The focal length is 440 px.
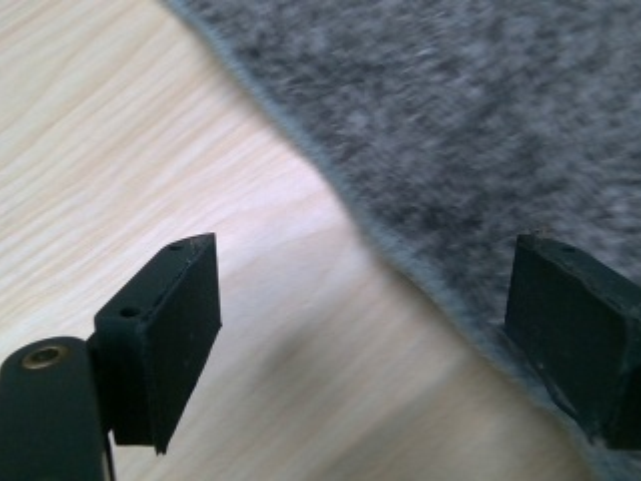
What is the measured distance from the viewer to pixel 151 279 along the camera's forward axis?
3.06 inches

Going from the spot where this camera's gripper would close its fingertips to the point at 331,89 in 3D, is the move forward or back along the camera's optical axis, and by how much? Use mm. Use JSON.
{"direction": "forward", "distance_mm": 28}

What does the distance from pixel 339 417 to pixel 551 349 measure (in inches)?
2.23

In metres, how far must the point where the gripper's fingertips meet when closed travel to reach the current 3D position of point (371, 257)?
0.016

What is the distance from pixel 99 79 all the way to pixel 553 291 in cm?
17.4

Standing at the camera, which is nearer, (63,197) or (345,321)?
(345,321)

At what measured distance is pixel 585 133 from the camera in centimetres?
13.0

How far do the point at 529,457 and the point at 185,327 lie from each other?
0.287 feet

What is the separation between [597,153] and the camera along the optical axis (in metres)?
0.127

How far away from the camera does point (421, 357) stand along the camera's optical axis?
4.57 inches

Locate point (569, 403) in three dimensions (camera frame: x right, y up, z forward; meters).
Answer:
(0.046, -0.030, 0.079)

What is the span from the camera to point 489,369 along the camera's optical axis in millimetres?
113

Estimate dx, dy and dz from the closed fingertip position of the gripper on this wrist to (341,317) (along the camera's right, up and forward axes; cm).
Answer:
(-0.5, -1.4, 1.0)

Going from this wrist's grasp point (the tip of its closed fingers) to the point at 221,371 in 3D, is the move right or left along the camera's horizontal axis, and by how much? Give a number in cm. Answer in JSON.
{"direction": "left", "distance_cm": 3.9}

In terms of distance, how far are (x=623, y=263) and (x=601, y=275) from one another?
0.031m

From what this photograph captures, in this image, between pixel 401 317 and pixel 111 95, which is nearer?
pixel 401 317

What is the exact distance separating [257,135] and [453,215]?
7.5 centimetres

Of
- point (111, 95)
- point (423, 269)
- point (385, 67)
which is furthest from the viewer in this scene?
point (111, 95)

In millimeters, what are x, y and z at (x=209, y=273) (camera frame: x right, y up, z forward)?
(-23, -7, 91)

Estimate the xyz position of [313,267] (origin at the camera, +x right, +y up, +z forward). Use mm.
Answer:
(-2, -8, 130)

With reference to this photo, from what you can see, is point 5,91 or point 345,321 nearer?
point 345,321

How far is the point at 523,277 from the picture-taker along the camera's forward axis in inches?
3.53

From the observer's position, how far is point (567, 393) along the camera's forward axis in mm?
79

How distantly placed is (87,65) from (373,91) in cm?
11.8

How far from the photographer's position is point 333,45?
14.9 centimetres

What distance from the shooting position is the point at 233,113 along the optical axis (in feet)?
0.506

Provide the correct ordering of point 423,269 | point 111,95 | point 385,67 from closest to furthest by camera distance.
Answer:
point 423,269, point 385,67, point 111,95
